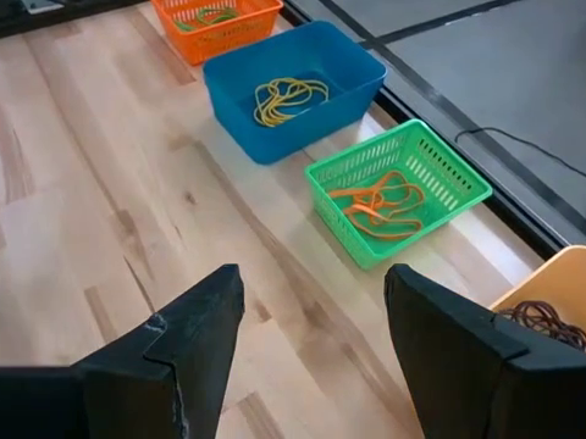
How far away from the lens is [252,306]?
35.8cm

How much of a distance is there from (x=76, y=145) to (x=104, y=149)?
32 millimetres

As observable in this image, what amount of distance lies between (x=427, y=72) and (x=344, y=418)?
1.963 m

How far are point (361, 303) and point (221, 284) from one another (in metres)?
0.299

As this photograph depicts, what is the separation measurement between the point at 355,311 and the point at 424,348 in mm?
287

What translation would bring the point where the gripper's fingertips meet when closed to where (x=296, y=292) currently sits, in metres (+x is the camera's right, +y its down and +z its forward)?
(-0.005, 0.050, 0.260)

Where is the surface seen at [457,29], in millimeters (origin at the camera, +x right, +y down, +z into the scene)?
(909, -1052, 2197)

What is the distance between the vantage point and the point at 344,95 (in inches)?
16.80

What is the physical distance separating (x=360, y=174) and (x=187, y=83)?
0.257 meters

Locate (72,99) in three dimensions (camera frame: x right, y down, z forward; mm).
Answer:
(-269, -147, 472)

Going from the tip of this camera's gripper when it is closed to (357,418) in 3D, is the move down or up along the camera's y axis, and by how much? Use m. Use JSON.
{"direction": "down", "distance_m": 0.141}

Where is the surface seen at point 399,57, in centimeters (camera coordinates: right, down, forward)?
(53.9, -81.8, 200.5)

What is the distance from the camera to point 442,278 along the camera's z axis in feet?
1.288

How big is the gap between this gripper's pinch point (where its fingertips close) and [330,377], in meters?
0.251

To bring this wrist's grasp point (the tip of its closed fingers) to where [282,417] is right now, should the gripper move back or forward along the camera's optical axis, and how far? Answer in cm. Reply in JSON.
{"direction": "forward", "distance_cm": 20.3}

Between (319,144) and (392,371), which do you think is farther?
(319,144)

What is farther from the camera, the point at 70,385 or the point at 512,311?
the point at 512,311

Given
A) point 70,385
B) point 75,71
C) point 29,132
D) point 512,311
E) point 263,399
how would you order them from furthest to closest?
1. point 75,71
2. point 29,132
3. point 512,311
4. point 263,399
5. point 70,385

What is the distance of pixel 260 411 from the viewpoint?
1.026ft

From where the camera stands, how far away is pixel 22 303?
337 millimetres

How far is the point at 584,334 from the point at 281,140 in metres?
0.337

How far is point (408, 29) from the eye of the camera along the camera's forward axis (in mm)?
2149

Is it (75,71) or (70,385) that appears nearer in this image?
(70,385)

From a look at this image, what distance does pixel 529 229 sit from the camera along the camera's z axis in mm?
413

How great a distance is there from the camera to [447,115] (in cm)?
179.5

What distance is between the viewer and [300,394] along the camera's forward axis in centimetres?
32.2

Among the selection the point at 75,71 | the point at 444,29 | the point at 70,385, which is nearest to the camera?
the point at 70,385
